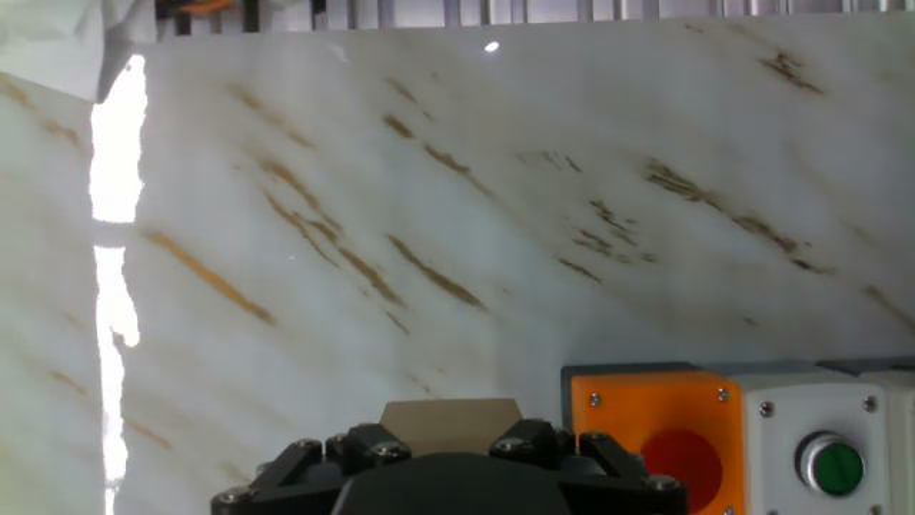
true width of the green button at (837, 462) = 0.9 inches
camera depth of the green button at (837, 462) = 11.9 inches
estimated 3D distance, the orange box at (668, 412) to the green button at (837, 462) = 3.0 inches
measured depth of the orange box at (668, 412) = 12.6 inches
